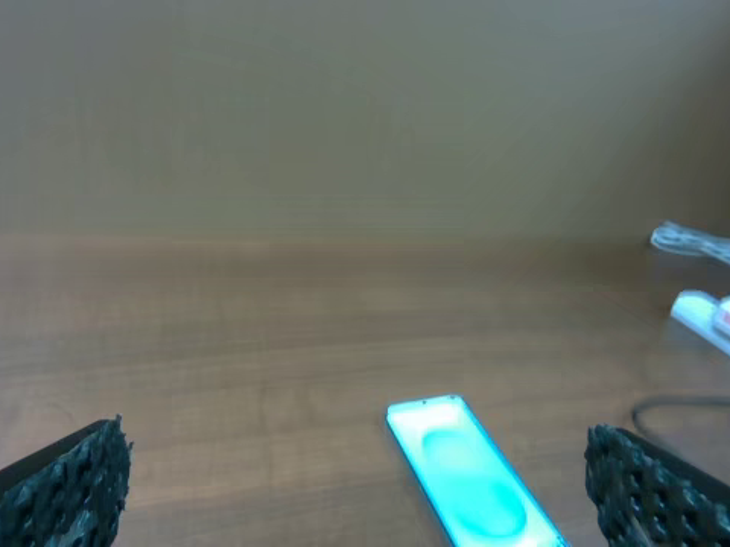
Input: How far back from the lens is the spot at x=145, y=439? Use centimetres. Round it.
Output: 33 centimetres.
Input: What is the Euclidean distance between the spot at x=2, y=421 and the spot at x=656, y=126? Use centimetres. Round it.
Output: 88 centimetres.
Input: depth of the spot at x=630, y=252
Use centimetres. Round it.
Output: 81 centimetres.
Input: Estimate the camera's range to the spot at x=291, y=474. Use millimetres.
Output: 323 millimetres.
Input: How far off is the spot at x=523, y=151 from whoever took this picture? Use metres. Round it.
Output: 0.70 metres.
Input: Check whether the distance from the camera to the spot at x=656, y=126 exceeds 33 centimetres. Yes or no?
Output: Yes.
